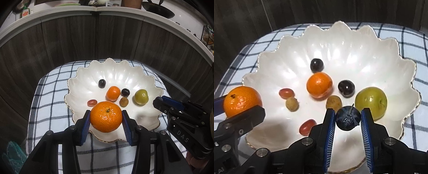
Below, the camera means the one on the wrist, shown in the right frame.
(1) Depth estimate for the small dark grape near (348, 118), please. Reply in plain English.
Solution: 11.6 cm, roughly.
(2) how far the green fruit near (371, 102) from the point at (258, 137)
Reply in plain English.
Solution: I get 16.3 cm.
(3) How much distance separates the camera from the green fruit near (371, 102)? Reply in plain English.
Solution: About 19.4 cm.
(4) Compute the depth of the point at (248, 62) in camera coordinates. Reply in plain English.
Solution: That's 38.7 cm.
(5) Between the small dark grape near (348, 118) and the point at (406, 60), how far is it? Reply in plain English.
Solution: Just about 15.9 cm.
